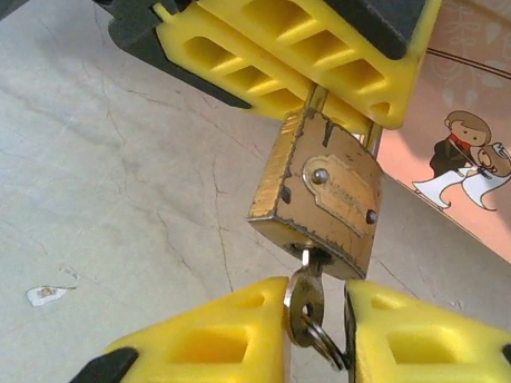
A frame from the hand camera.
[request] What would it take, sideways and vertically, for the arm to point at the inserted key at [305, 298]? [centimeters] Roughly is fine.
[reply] 0 centimetres left, 1 centimetre up
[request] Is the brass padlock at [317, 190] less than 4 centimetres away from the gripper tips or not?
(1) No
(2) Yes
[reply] 2
